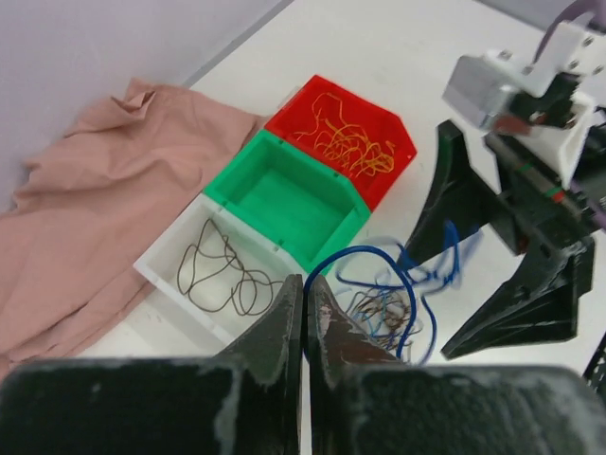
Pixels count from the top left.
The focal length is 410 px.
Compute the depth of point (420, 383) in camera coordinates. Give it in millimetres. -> 32 mm
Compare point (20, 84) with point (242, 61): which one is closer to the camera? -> Point (20, 84)
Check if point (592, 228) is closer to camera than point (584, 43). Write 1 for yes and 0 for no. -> 0
